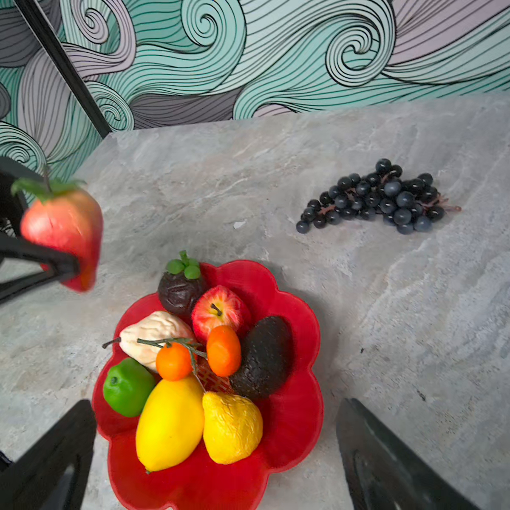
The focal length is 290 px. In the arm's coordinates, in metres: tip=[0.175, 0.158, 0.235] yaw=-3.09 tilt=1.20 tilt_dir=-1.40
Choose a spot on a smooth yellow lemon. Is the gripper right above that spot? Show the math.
Smooth yellow lemon: pixel (170, 423)
Spot straight below the gripper: (281, 473)
Error right in the image ≈ -0.096 m
Error up in the image ≈ 0.038 m
Image right, in the arm's axes = (cos(yaw), sin(yaw)) = (cos(-3.09), sin(-3.09)) = (-0.999, -0.052)
Image up, in the arm's axes = (-sin(yaw), cos(yaw)) = (0.052, -0.999)
Move = error right × image right + error up × image up = -0.096 × (-0.999, -0.052) + 0.038 × (0.052, -0.999) = (0.098, -0.033) m
New position = tip + move = (0.175, 0.158) + (0.098, -0.033) = (0.273, 0.125) m
Distance to move = √(0.098² + (-0.033)²) = 0.103 m
Lined up (within 0.02 m)? 0.103 ≥ 0.02, so no
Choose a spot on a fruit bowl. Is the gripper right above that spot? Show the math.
Fruit bowl: pixel (201, 484)
Spot straight below the gripper: (281, 473)
Error right in the image ≈ -0.074 m
Error up in the image ≈ -0.002 m
Image right, in the arm's axes = (cos(yaw), sin(yaw)) = (cos(-3.09), sin(-3.09)) = (-0.999, -0.052)
Image up, in the arm's axes = (-sin(yaw), cos(yaw)) = (0.052, -0.999)
Move = error right × image right + error up × image up = -0.074 × (-0.999, -0.052) + (-0.002) × (0.052, -0.999) = (0.074, 0.006) m
New position = tip + move = (0.175, 0.158) + (0.074, 0.006) = (0.249, 0.164) m
Distance to move = √(0.074² + 0.006²) = 0.074 m
Lined up (within 0.02 m)? 0.074 ≥ 0.02, so no
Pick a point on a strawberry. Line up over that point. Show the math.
Strawberry: pixel (63, 222)
Spot straight below the gripper: (281, 473)
Error right in the image ≈ -0.097 m
Error up in the image ≈ 0.109 m
Image right, in the arm's axes = (cos(yaw), sin(yaw)) = (cos(-3.09), sin(-3.09)) = (-0.999, -0.052)
Image up, in the arm's axes = (-sin(yaw), cos(yaw)) = (0.052, -0.999)
Move = error right × image right + error up × image up = -0.097 × (-0.999, -0.052) + 0.109 × (0.052, -0.999) = (0.103, -0.104) m
New position = tip + move = (0.175, 0.158) + (0.103, -0.104) = (0.278, 0.054) m
Distance to move = √(0.103² + (-0.104)²) = 0.146 m
Lined up already (within 0.02 m)? 0.146 ≥ 0.02, so no
